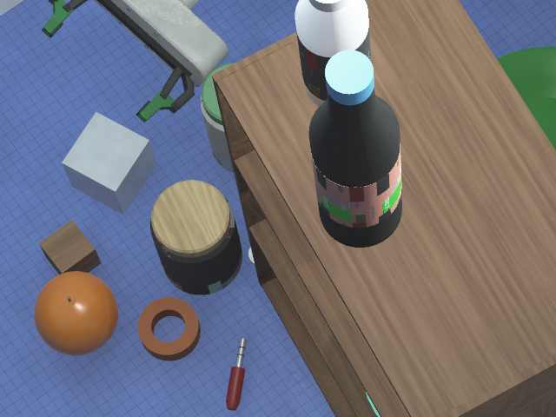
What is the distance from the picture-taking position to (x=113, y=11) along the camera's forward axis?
1.96 meters

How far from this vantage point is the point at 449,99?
5.021 feet

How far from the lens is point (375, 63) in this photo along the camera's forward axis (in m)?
1.54

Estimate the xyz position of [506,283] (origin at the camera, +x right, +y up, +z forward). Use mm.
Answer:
(161, -53, 1475)

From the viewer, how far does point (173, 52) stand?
1.96 metres

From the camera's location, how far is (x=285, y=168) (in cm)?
151.9

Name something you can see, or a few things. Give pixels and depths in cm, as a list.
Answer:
- block [69, 250]: 196.1 cm
- jar [196, 237]: 187.7 cm

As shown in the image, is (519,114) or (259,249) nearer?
(519,114)

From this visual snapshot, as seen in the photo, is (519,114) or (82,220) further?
(82,220)

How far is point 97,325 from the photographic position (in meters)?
1.91

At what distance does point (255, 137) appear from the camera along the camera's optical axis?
1.53 metres

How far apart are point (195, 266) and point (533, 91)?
38.5cm

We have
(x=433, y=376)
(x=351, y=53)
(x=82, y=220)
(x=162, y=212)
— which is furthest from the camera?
(x=82, y=220)

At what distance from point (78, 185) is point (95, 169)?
0.162 feet

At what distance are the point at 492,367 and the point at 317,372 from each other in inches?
19.55

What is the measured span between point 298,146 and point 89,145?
49.1 cm

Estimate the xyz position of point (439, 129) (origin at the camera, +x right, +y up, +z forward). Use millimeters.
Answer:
(118, 58, 1522)

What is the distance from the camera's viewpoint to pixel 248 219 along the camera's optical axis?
181.3cm
